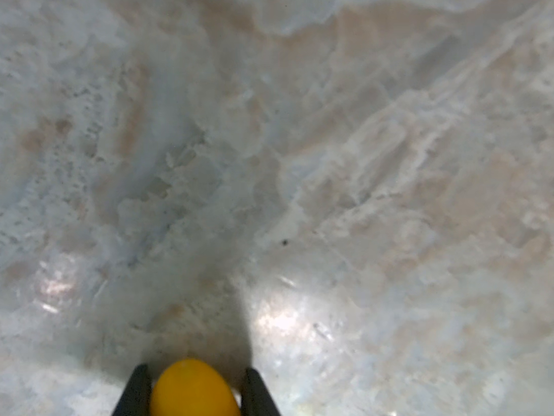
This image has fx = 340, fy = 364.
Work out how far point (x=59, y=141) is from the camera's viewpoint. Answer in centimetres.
Roughly 6.6 cm.

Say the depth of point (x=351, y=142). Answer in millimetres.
It's about 83 mm away.

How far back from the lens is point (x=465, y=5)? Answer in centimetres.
Estimated at 7.9 cm.

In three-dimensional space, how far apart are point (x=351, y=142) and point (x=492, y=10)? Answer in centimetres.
Estimated: 3.6 cm.

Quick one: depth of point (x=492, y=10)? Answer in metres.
0.080 m or so.

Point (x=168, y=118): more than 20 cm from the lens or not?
No

